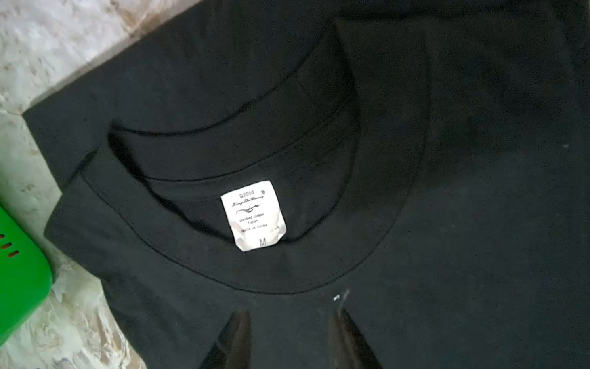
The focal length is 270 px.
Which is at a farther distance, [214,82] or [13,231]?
[13,231]

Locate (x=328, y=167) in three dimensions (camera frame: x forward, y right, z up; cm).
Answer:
(12.7, 1.6, 0.8)

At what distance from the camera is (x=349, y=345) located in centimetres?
7.8

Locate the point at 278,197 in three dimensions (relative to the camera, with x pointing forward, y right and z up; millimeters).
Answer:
(137, -8, -5)

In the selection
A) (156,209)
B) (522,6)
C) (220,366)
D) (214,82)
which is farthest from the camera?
(156,209)

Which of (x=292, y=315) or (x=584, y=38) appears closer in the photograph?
(x=584, y=38)

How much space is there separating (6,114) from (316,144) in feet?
0.682

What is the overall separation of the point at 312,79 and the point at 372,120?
0.030m

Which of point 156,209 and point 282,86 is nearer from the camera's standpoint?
point 282,86

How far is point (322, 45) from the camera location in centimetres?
10.8

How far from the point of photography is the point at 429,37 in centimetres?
9.8

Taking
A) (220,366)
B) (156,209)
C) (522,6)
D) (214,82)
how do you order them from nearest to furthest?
(220,366), (522,6), (214,82), (156,209)

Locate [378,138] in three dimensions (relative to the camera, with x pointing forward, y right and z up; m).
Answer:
(0.113, 0.035, 0.018)

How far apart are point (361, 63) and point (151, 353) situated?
225 mm

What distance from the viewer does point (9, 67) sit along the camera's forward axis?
0.158 m

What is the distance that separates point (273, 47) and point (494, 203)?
0.360 ft

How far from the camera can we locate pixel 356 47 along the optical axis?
103 mm

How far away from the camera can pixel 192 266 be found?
0.545 ft

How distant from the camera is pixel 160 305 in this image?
0.615 ft

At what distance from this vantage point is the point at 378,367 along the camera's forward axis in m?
0.071

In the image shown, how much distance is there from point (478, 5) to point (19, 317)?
31.8 centimetres

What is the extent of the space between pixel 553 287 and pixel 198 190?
0.168 metres

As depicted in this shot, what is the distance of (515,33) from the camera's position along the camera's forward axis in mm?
92
